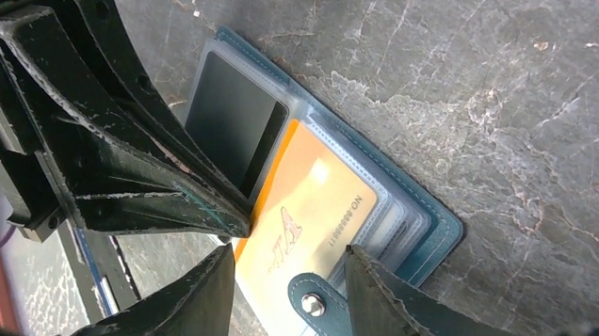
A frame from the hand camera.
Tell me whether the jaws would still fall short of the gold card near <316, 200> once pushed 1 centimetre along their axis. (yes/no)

Yes

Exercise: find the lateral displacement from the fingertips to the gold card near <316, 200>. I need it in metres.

That's 0.011 metres to the right.

